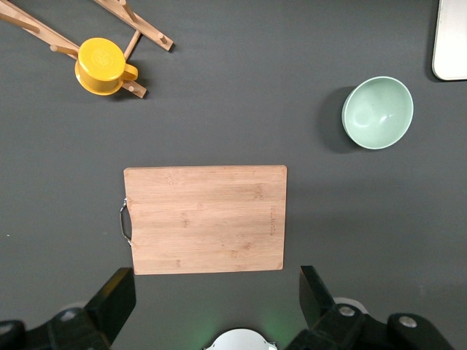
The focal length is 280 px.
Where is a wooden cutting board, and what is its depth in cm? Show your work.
Position in the image: (203, 219)
Edge pixels: (131, 221), (284, 218)
Size in pixels = √((284 - 131)² + (221 - 218)²) = 153 px
Actual size ≈ 32.4 cm
Depth = focal length · actual size / size in pixels = 280 · 32.4 / 153 = 59.3 cm
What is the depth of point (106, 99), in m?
0.546
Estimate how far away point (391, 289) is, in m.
0.686
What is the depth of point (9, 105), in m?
0.537
